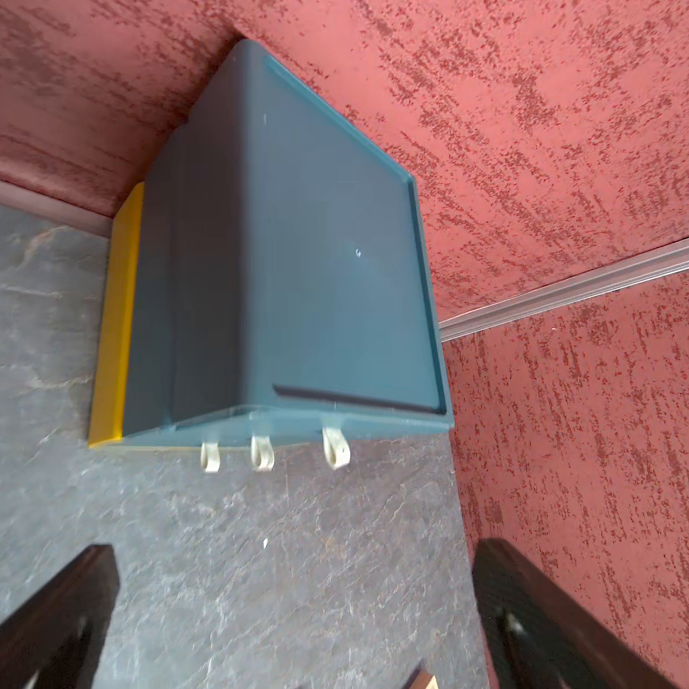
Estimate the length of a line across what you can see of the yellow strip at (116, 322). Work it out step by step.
Real span ≈ 19.8 cm
Edges: (104, 443), (130, 193)
Apparent span = √((130 − 104)² + (443 − 193)²) = 251 px
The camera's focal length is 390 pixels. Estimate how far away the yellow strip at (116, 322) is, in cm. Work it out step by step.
Distance from the camera = focal length × real span ÷ apparent span = 390 × 19.8 ÷ 251 = 30.8 cm
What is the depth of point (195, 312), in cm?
21.2
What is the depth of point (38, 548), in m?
0.283
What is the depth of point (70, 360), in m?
0.327
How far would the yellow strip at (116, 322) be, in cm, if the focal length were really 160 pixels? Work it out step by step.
Distance from the camera = focal length × real span ÷ apparent span = 160 × 19.8 ÷ 251 = 12.6 cm
